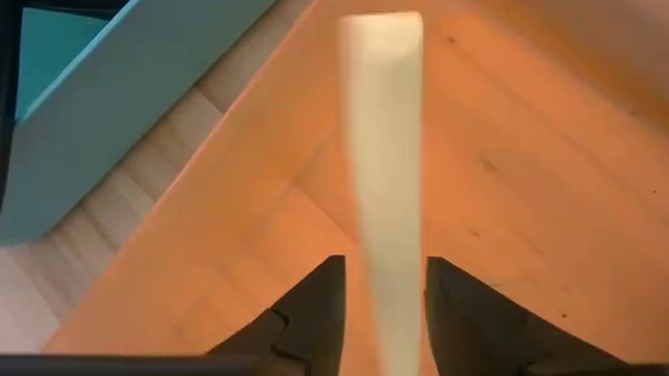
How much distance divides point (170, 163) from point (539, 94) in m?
0.18

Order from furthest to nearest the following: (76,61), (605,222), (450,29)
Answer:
(450,29)
(605,222)
(76,61)

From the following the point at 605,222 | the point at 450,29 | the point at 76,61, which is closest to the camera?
the point at 76,61

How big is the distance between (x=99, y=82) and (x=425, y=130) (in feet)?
0.43

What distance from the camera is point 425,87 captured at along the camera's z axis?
0.627 feet

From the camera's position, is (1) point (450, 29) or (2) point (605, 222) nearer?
(2) point (605, 222)

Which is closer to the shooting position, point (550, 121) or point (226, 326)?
point (550, 121)

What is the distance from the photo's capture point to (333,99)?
0.647 feet

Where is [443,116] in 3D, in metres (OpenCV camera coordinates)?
(0.048, -0.032, 0.188)

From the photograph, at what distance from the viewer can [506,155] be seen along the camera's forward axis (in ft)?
0.59

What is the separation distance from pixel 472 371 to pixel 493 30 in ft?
0.52

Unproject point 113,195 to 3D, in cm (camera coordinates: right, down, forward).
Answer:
(-11.5, 0.4, 22.6)

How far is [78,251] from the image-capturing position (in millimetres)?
228

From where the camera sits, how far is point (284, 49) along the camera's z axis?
143 mm

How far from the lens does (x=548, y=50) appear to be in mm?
177

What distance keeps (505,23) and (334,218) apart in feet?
0.37

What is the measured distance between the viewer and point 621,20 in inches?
5.53

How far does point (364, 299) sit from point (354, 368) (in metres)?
0.03

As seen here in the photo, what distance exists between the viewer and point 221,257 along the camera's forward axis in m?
0.21

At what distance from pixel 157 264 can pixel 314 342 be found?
12.6cm

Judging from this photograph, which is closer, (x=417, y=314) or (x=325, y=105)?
(x=417, y=314)

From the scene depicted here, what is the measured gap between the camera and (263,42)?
0.21 meters

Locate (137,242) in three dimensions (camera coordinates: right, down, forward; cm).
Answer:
(-6.7, 1.9, 14.7)
